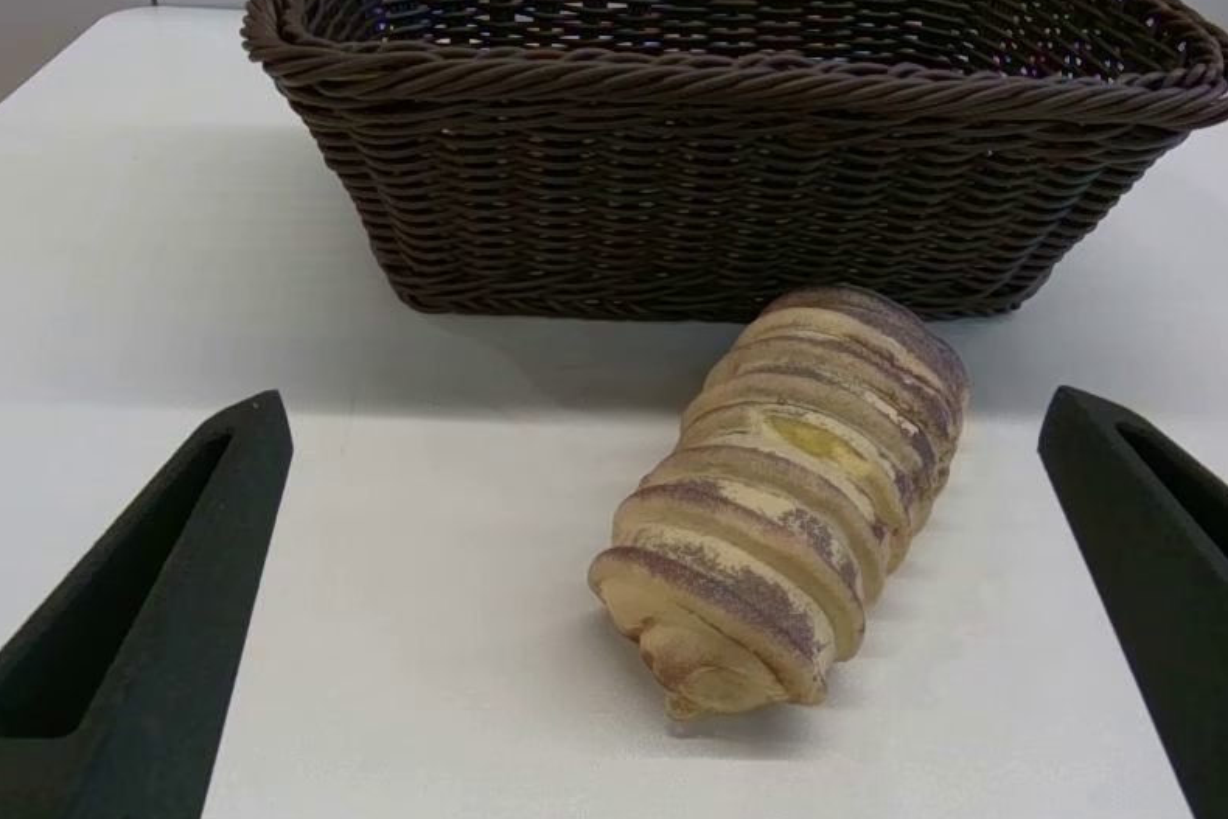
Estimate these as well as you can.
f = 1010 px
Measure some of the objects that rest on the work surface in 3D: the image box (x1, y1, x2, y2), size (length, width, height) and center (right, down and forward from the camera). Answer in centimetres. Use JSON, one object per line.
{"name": "beige bread roll", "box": [589, 288, 968, 718], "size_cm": [13.2, 6.4, 4.5], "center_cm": [4.7, 2.2, 26.0]}

